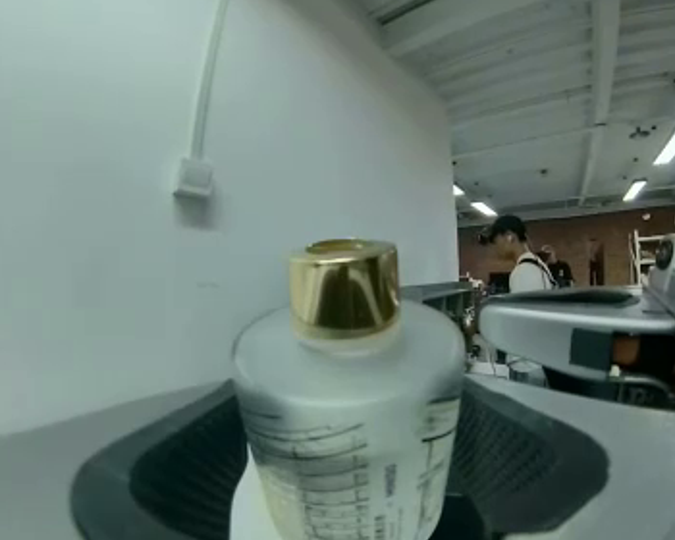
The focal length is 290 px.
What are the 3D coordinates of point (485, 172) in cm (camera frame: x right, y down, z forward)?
(191.2, -124.2, 336.3)

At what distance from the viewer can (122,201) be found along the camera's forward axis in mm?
514

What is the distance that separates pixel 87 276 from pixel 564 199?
5.401m

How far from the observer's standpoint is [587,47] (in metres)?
1.197

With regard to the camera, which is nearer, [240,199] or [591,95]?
[240,199]

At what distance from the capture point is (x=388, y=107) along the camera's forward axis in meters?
1.306

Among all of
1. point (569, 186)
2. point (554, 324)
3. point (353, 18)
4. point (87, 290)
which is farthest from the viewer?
point (569, 186)

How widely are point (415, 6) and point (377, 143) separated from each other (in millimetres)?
912

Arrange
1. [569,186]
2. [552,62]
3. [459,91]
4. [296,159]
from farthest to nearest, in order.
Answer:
1. [569,186]
2. [459,91]
3. [552,62]
4. [296,159]

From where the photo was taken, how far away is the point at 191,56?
1.930ft

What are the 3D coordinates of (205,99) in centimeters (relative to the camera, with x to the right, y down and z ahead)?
(-34.2, -42.7, 63.2)

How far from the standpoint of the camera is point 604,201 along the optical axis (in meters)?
3.521

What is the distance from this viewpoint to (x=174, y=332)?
60.1 centimetres

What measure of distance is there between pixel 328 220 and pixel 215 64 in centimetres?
59.1

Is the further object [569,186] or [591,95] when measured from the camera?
[569,186]

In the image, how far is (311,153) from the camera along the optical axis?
3.002 ft

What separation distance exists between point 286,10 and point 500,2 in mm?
1084

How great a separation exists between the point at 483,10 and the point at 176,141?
5.102 ft

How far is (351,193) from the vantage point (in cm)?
107.6

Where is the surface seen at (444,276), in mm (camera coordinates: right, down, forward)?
(668, 49, 1753)

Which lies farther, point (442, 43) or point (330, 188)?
point (442, 43)

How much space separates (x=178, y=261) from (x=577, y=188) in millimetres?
5051

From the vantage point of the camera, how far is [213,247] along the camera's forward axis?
672 mm
